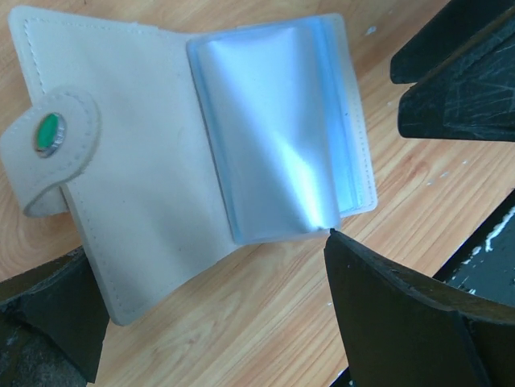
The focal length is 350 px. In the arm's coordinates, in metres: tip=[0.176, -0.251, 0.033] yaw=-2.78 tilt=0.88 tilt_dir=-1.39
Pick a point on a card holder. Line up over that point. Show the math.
Card holder: pixel (185, 181)
Going straight down, the gripper lands at: (220, 234)
Error right in the picture: about -0.018 m
Error up in the picture: about 0.024 m
Picture right, in the arm's axes = (cos(yaw), sin(yaw)) = (cos(-2.78), sin(-2.78)) = (-0.935, -0.354)
Picture up, in the arm's axes = (-sin(yaw), cos(yaw)) = (0.354, -0.935)
Move = error right * picture right + error up * picture up = -0.018 * (-0.935, -0.354) + 0.024 * (0.354, -0.935) = (0.025, -0.016) m
Goal = tip + move = (0.176, -0.251) + (0.025, -0.016) = (0.201, -0.267) m
Length of the move = sqrt(0.025^2 + (-0.016)^2) = 0.030 m
Lined up before the move (within 0.02 m)? 0.030 >= 0.02, so no
